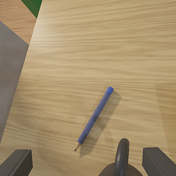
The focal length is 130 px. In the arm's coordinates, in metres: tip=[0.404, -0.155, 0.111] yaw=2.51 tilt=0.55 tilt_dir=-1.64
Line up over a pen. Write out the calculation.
Pen: pixel (94, 117)
Going straight down, the gripper lands at: (111, 144)
Error right in the image ≈ -0.025 m
Error up in the image ≈ 0.040 m
Image right, in the arm's axes = (cos(yaw), sin(yaw)) = (cos(2.51), sin(2.51)) = (-0.807, 0.590)
Image up, in the arm's axes = (-sin(yaw), cos(yaw)) = (-0.590, -0.807)
Move = error right × image right + error up × image up = -0.025 × (-0.807, 0.590) + 0.040 × (-0.590, -0.807) = (-0.003, -0.047) m
Goal = tip + move = (0.404, -0.155) + (-0.003, -0.047) = (0.401, -0.202) m
Distance to move = √((-0.003)² + (-0.047)²) = 0.047 m
Lined up already (within 0.02 m)? 0.047 ≥ 0.02, so no
